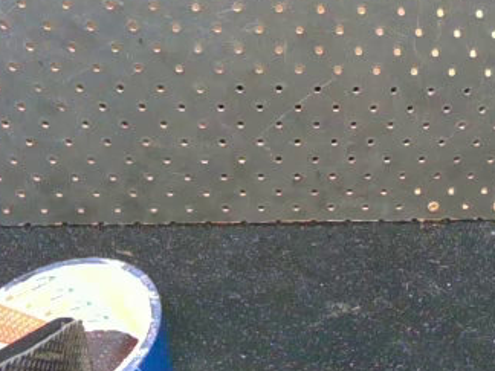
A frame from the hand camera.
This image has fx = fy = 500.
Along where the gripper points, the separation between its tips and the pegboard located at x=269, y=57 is 241 mm.
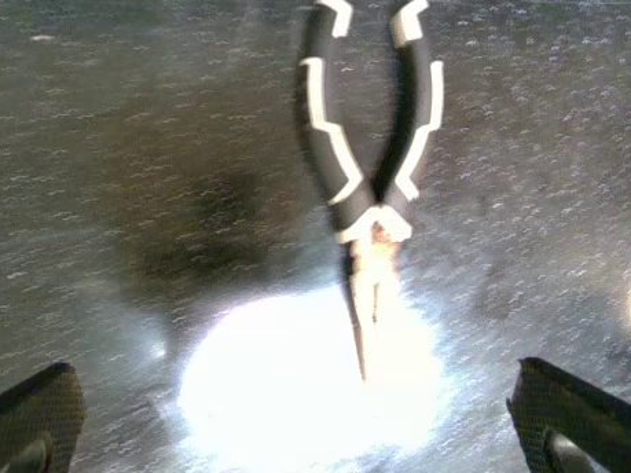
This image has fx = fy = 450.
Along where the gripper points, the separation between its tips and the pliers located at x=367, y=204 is 112 mm.
